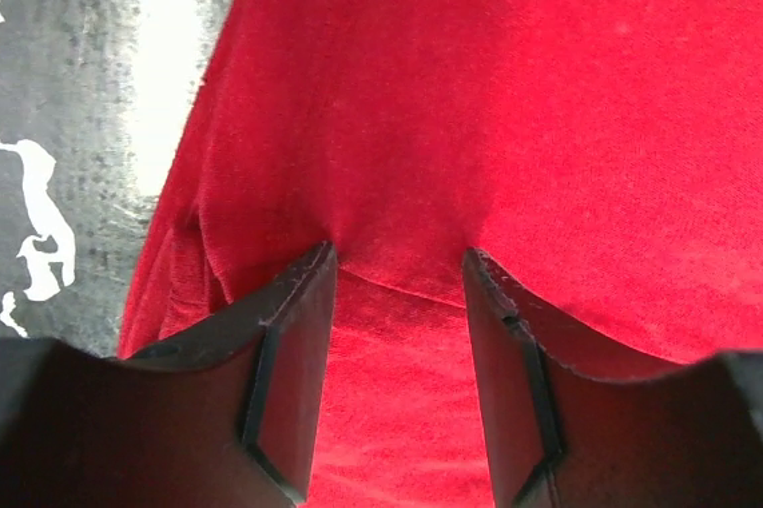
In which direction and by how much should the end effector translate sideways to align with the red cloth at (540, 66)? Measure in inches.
Relative to the jaws, the side-to-side position of the red cloth is 1.4 inches right.
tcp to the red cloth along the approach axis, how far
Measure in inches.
The red cloth lies ahead of the gripper tips, along the gripper axis, by 1.0 inches.
